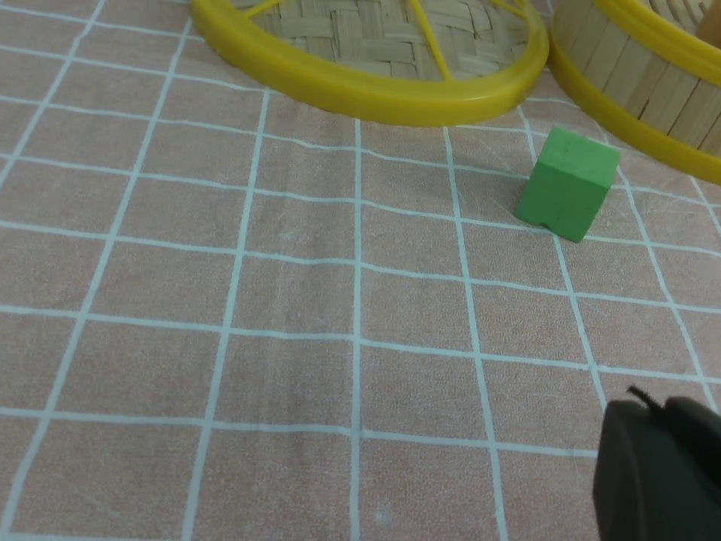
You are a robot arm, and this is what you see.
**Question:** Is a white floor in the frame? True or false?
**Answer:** false

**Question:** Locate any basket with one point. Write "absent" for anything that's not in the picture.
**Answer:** (701, 121)

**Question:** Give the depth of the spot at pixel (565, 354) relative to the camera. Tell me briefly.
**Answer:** Estimated at 274 mm.

